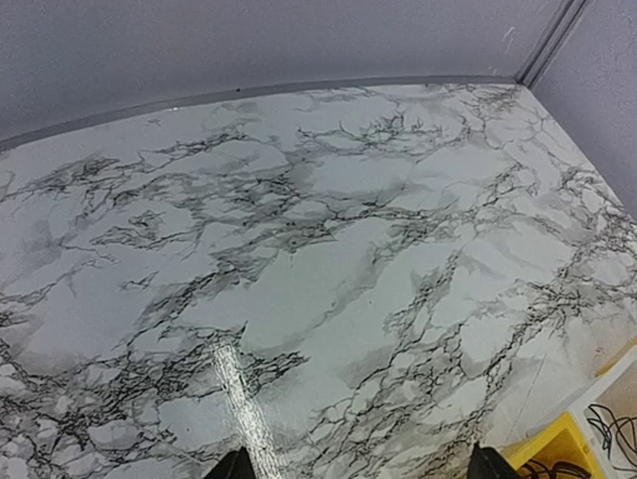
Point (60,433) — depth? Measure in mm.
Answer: 257
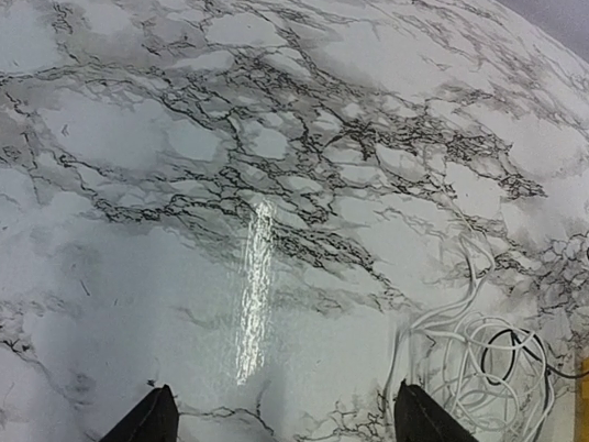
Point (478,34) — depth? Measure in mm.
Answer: 348
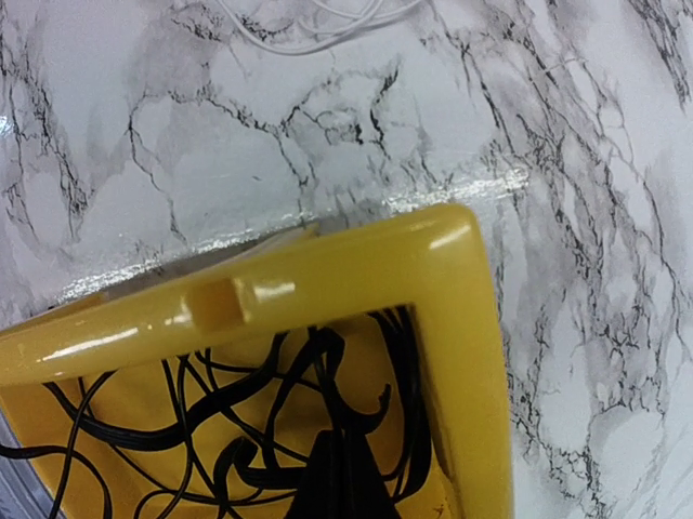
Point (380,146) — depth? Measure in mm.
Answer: 118
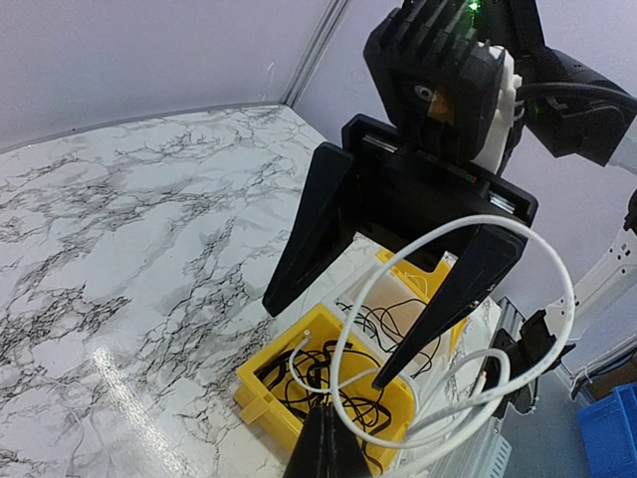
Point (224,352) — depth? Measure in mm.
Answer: 336
